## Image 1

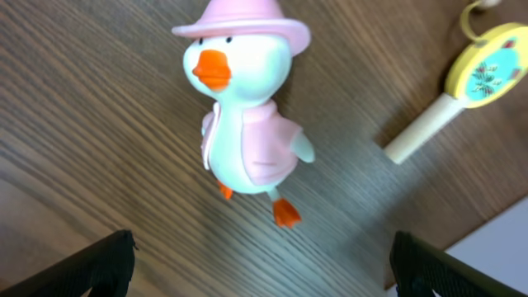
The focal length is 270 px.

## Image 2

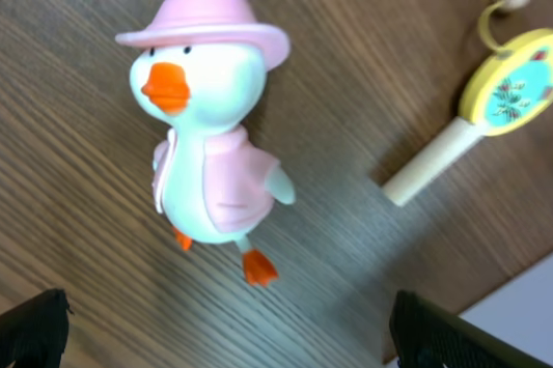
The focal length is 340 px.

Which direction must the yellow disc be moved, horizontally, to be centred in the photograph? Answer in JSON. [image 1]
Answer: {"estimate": "left"}
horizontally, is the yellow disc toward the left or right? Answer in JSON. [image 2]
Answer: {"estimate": "right"}
